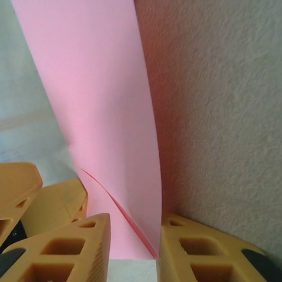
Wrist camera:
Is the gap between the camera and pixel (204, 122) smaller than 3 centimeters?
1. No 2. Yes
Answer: 1.
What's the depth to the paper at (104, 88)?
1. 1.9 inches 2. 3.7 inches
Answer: 2.
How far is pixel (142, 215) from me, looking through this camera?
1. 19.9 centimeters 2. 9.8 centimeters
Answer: 2.
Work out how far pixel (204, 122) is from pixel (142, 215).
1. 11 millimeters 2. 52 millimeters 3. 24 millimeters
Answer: 2.
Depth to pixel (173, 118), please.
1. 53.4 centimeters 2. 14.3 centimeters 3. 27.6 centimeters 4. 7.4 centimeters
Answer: 4.
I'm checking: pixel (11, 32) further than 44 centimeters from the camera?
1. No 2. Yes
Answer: 1.
